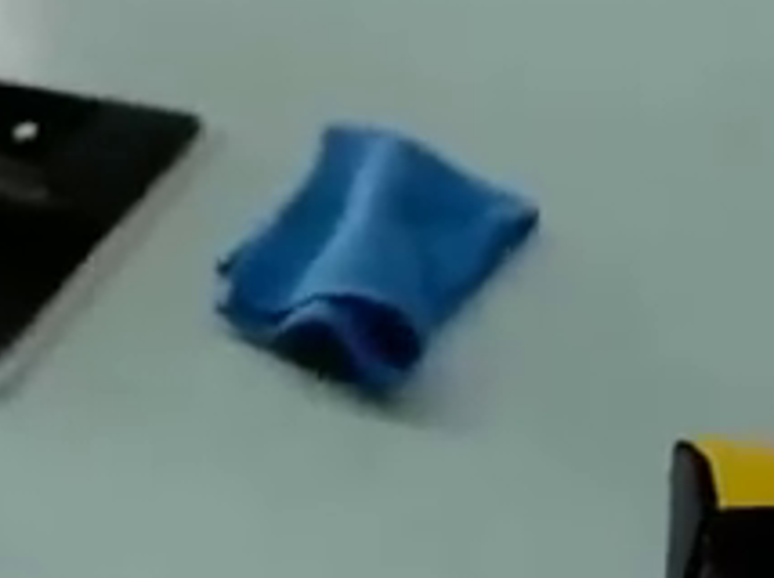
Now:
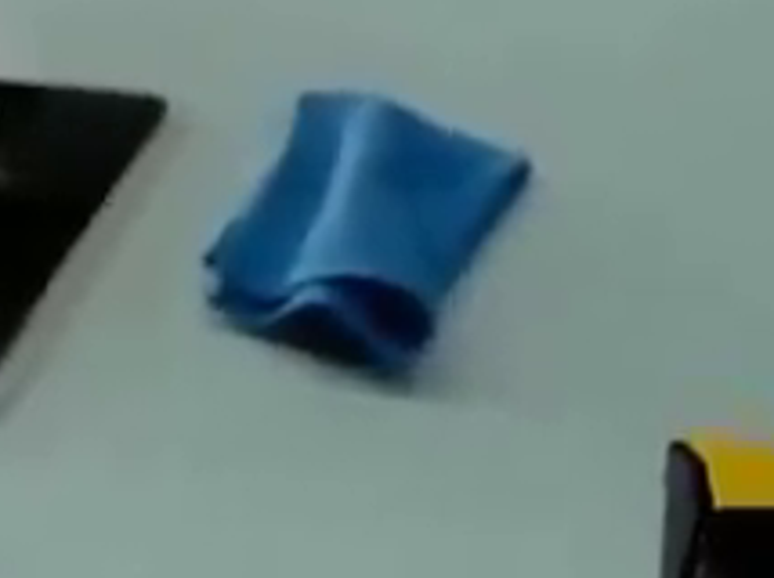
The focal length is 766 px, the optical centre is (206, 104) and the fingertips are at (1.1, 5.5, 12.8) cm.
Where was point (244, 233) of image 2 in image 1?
[258, 248]
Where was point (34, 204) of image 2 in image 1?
[63, 215]
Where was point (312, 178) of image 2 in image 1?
[328, 204]
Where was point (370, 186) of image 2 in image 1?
[382, 216]
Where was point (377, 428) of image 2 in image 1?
[373, 448]
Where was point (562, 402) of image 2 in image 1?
[546, 437]
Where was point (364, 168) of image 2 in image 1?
[378, 199]
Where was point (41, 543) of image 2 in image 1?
[36, 519]
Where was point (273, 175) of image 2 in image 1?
[292, 198]
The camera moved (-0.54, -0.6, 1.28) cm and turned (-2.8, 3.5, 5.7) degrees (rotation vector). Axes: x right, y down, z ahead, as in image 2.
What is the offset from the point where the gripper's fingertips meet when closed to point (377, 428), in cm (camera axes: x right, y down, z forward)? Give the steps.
In image 1: (373, 448)
Lens distortion: significant, but it mostly cancels in the depth
Without the rotation = (373, 448) rotated by (2.8, -3.5, -5.7) degrees = (352, 385)
Shift in y = 385 − 428 = -43 px
Pixels from centre = 385 − 104 = 281 px
Depth = (focal length × move down − pixels from centre × move ahead) ÷ shift = (766 × (-0.6) − 281 × 1.28) ÷ (-43) = (-459.6 − 359.68) ÷ (-43) = -819.28 ÷ (-43) = 19.1 cm
Right of the camera ≈ 4.7 cm
Down from the camera ≈ 8.8 cm
From the fingertips = (right, down, depth) − fingertips = (4.7, 8.8, 19.1) − (1.1, 5.5, 12.8) = (3.6, 3.3, 6.3) cm
If I closed now, would that point be between the fingertips? no
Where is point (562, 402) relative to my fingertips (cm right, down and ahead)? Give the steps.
In image 1: (546, 437)
Lens distortion: too large to triangulate
Depth ≈ 18.3 cm
Right of the camera ≈ 9.8 cm
Down from the camera ≈ 8.2 cm
From the fingertips = (right, down, depth) − fingertips = (9.8, 8.2, 18.3) − (1.1, 5.5, 12.8) = (8.7, 2.7, 5.5) cm
If I closed now, would that point be between the fingertips? no
